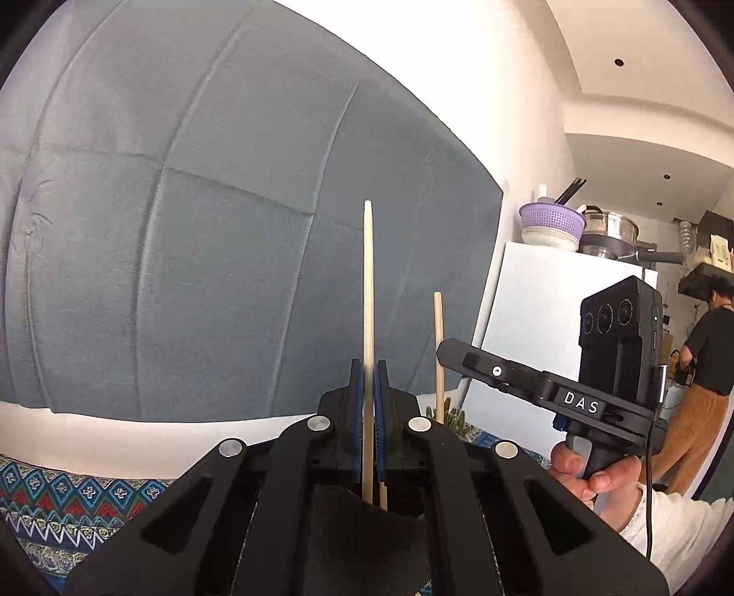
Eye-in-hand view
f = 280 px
Q: How much further from the camera does the white fridge @ (x=542, y=311) appear to be than the spot at pixel (x=189, y=179)? Use cm. Tell me briefly.
A: My estimate is 46.3 centimeters.
Q: How much further from the camera does the spot at pixel (x=298, y=85) appear to be than the spot at pixel (x=555, y=401)? Use cm. Tell me briefly.
A: My estimate is 17.4 centimeters.
Q: How much further from the camera does the spot at pixel (x=578, y=361) appear to be than the spot at pixel (x=210, y=127)? Use cm. Tell me briefly.
A: My estimate is 36.6 centimeters.
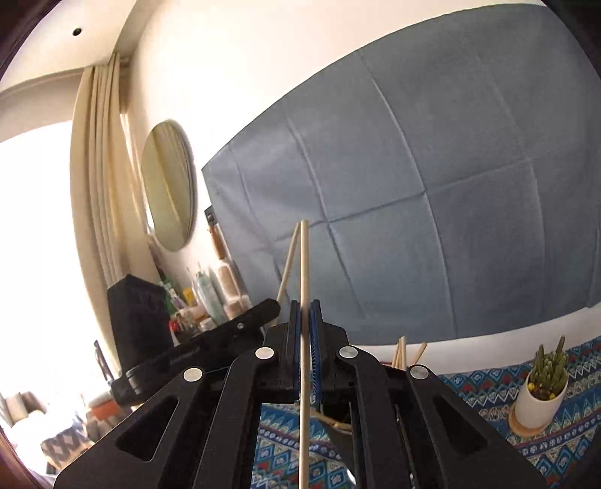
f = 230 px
Q: How much further from the camera does the spot at pixel (x=176, y=141) appear to be than the spot at pixel (x=301, y=328)? Use cm. Tell me briefly.
A: My estimate is 60.2 centimeters.
Q: How much further from the camera does the spot at pixel (x=277, y=192) appear to be than the spot at pixel (x=288, y=130)? Use cm. Tell me briefly.
A: My estimate is 6.9 centimeters.
Q: How much further from the camera does the spot at pixel (x=453, y=197) appear to be than the spot at pixel (x=364, y=406)? Use cm. Tell me briefly.
A: My estimate is 25.6 centimeters.
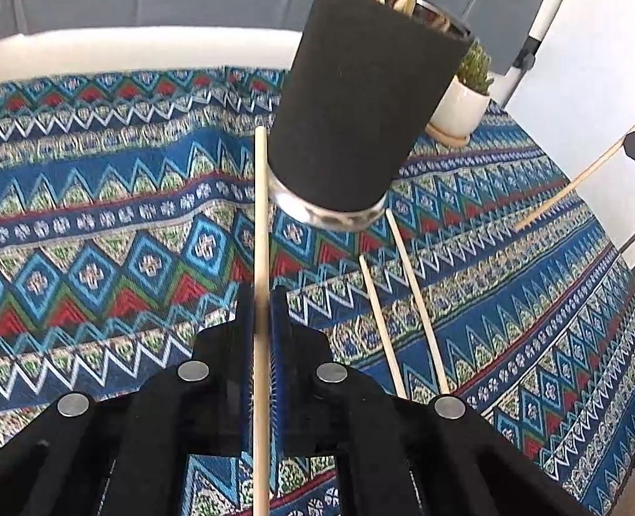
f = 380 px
Q: How much further from the camera does the black cylindrical holder @ (x=353, y=119) appear to be than the wooden chopstick @ (x=261, y=232)? Use cm. Tell me briefly.
A: My estimate is 8.0 centimeters.
Q: How much further from the camera does the spot at pixel (x=216, y=458) appear to be than the spot at pixel (x=164, y=476)? Use cm. Tell me briefly.
A: My estimate is 11.8 centimeters.
